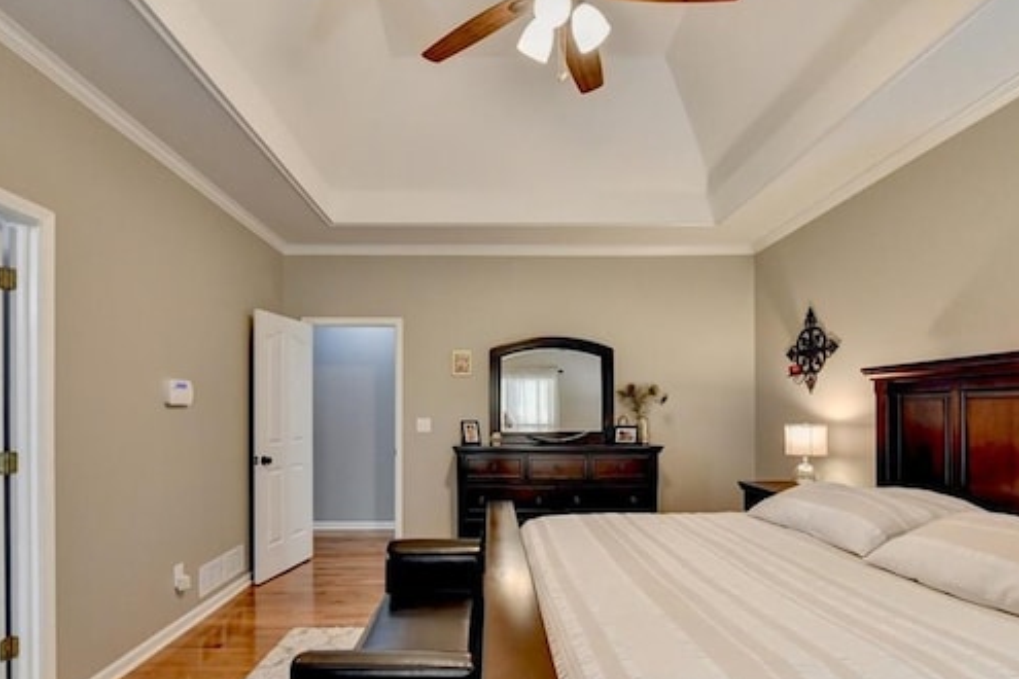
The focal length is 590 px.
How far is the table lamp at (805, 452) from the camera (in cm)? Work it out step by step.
Edge pixels: (805, 422), (805, 481)
Physical span ~ 36.7 cm
Apparent span = 481 - 422 = 59 px
Depth = focal length * physical span / apparent span = 590 * 36.7 / 59 = 367.0 cm
